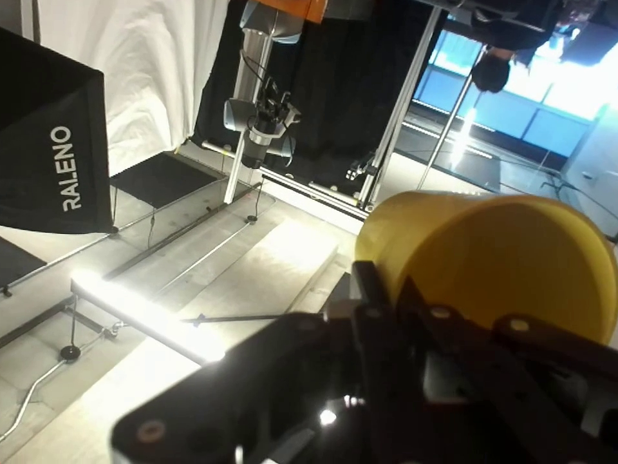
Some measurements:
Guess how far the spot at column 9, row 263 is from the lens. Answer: 315.5 cm
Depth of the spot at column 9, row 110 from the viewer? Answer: 77.0 cm
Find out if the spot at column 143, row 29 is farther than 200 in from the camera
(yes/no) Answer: No
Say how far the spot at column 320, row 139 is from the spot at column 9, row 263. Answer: 228.7 cm
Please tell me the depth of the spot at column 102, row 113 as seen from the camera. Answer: 84.6 cm
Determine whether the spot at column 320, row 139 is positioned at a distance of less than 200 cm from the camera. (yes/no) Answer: No
